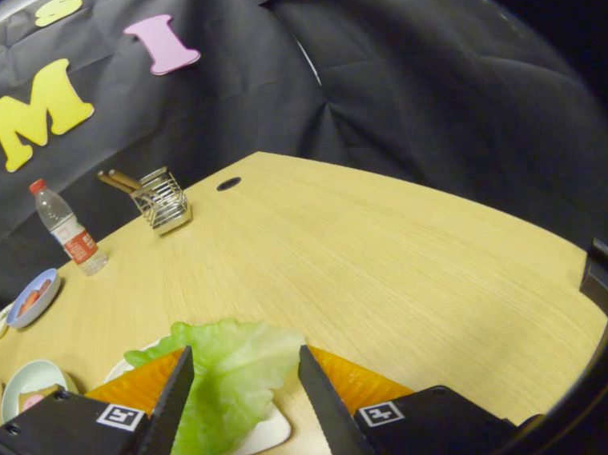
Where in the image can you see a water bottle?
[70, 229]

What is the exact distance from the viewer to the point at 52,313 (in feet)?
0.896

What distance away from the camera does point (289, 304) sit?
207 millimetres

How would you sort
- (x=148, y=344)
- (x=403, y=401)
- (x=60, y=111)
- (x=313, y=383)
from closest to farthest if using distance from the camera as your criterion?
1. (x=403, y=401)
2. (x=313, y=383)
3. (x=148, y=344)
4. (x=60, y=111)

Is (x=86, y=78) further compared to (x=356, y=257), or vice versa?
(x=86, y=78)

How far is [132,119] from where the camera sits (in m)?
0.575

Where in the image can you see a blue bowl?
[34, 297]

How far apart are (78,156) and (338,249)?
0.778 meters

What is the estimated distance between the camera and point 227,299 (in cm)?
23.0

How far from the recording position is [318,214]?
320mm

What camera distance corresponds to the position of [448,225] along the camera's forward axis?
0.764 ft

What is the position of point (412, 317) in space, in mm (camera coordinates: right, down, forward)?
(81, 71, 162)

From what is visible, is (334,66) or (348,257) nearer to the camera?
(348,257)

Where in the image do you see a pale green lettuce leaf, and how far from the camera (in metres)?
[224,380], 0.128 metres

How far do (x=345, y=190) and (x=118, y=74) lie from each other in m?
0.775

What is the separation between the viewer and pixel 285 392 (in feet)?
0.430

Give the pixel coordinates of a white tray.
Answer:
(267, 432)

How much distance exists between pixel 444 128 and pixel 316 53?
0.492 metres

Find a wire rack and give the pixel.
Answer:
[163,200]

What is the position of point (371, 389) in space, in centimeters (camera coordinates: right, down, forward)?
(3.4, 8.0, 8.8)

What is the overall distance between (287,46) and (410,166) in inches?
25.18

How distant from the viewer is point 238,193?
47.1cm

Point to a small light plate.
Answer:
(30, 380)
